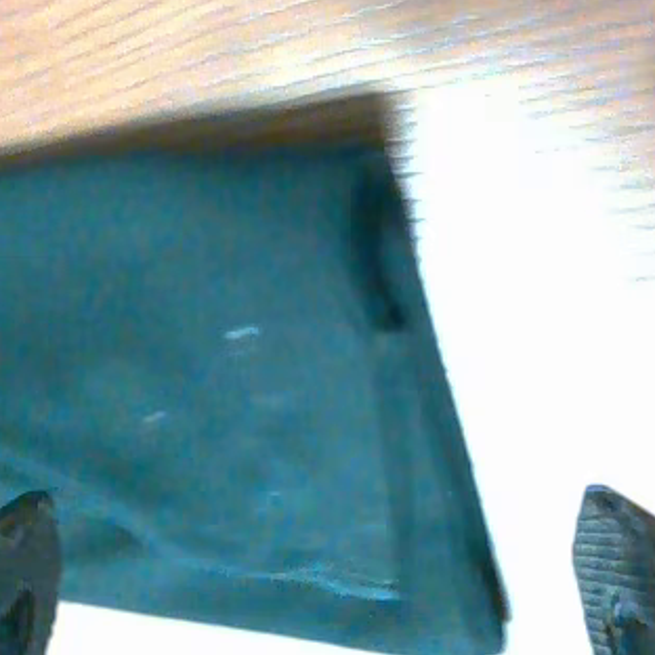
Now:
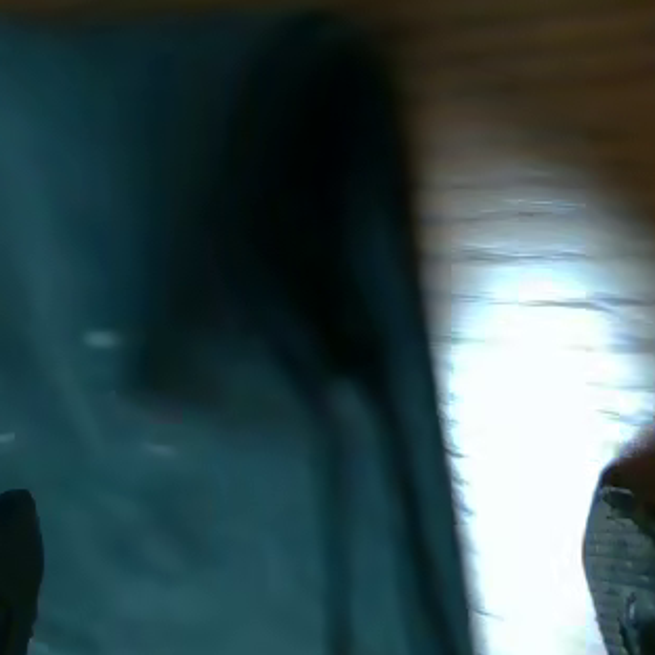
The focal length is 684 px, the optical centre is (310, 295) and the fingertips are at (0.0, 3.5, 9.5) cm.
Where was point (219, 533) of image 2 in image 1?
[316, 446]
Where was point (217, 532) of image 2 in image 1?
[315, 445]
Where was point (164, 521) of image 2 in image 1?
[279, 446]
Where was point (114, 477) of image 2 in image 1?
[244, 423]
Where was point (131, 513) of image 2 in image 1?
[255, 445]
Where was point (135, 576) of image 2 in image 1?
[260, 488]
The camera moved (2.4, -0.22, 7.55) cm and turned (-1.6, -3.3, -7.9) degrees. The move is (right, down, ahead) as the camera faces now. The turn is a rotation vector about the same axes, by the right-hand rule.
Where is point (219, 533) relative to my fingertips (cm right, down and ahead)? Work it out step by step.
Same point in image 1: (316, 446)
Lens distortion: small
Corrected for the turn = (316, 446) rotated by (1.6, 3.3, 7.9) degrees = (336, 428)
Disparity in x = 336 - 219 = 117 px
Pixels from centre = 336 - 310 = 26 px
Depth = (focal length * move right - pixels from centre * move ahead) / disparity = (684 * 2.4 - 26 * 7.55) / 117 = (1641.6 - 196.3) / 117 = 1445.3 / 117 = 12.4 cm
Right of the camera = (x - centre x) * depth / focal length = (219 - 310) * 12.4 / 684 = -1.6 cm
Down from the camera = (y - centre y) * depth / focal length = (533 - 295) * 12.4 / 684 = 4.3 cm
Offset = (right, down, depth) - fingertips = (-1.6, 4.3, 12.4) - (0.0, 3.5, 9.5) = (-1.6, 0.8, 2.9) cm
Would closing now pinch that exact spot? no
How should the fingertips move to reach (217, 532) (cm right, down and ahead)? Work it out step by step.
Same point in image 1: (315, 445)
Lens distortion: small
Corrected for the turn = (315, 445) rotated by (1.6, 3.3, 7.9) degrees = (335, 427)
Disparity in x = 335 - 217 = 118 px
Pixels from centre = 335 - 310 = 25 px
Depth = (focal length * move right - pixels from centre * move ahead) / disparity = (684 * 2.4 - 25 * 7.55) / 118 = (1641.6 - 188.75) / 118 = 1452.85 / 118 = 12.3 cm
Right of the camera = (x - centre x) * depth / focal length = (217 - 310) * 12.3 / 684 = -1.7 cm
Down from the camera = (y - centre y) * depth / focal length = (532 - 295) * 12.3 / 684 = 4.3 cm
Offset = (right, down, depth) - fingertips = (-1.7, 4.3, 12.3) - (0.0, 3.5, 9.5) = (-1.7, 0.8, 2.8) cm
Would closing now pinch that exact spot? no
